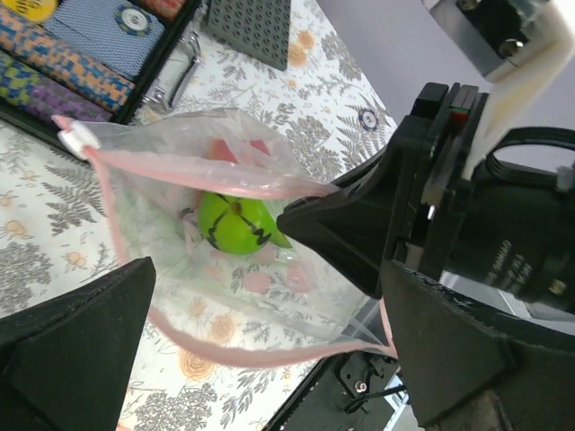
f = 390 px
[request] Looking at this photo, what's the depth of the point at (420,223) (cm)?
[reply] The depth is 17.2 centimetres.
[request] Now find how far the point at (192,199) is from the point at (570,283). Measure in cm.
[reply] Approximately 35.8 centimetres.
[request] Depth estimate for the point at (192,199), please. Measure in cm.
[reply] I'd say 43.4 centimetres.
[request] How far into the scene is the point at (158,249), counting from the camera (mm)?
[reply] Estimated at 408 millimetres.
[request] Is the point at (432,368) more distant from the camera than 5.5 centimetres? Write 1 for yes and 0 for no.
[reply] 1
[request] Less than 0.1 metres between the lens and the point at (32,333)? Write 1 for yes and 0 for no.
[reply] 1
